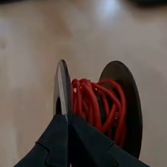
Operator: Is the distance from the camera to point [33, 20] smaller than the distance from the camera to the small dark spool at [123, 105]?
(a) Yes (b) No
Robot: b
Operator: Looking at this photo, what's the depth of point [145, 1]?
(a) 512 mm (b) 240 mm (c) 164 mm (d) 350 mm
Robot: a
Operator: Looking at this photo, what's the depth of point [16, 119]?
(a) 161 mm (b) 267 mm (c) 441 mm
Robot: b
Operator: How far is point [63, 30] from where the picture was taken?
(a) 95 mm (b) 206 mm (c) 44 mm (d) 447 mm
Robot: d
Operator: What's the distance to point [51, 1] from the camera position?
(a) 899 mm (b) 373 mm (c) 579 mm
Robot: c
